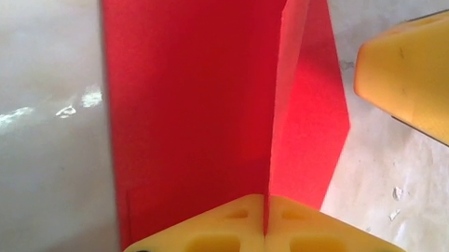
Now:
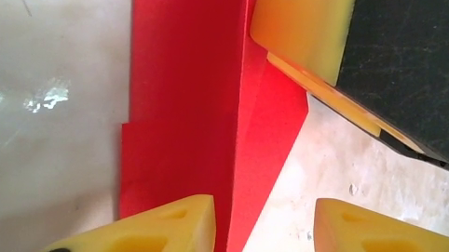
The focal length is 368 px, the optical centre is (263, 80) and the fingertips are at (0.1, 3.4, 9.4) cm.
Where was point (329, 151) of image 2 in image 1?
[364, 154]
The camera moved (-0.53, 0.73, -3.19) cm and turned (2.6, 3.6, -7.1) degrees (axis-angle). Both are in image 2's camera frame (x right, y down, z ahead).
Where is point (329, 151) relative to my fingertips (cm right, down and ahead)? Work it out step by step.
Same point in image 1: (364, 154)
Lens distortion: small
With the camera's turn undone = (364, 154) rotated by (-2.6, -3.6, 7.1) degrees = (330, 181)
Shift in y = 181 − 151 = 30 px
Pixels from centre = 181 − 80 = 101 px
Depth = (focal length × move down − pixels from centre × move ahead) ÷ shift = (368 × 0.73 − 101 × (-3.19)) ÷ 30 = (268.64 − (-322.19)) ÷ 30 = 590.83 ÷ 30 = 19.7 cm
Right of the camera = (x − centre x) × depth ÷ focal length = (329 − 263) × 19.7 ÷ 368 = 3.5 cm
Down from the camera = (y − centre y) × depth ÷ focal length = (151 − 80) × 19.7 ÷ 368 = 3.8 cm
From the fingertips = (right, down, depth) − fingertips = (3.5, 3.8, 19.7) − (0.1, 3.4, 9.4) = (3.4, 0.4, 10.3) cm
Would the fingertips close on that exact spot? no
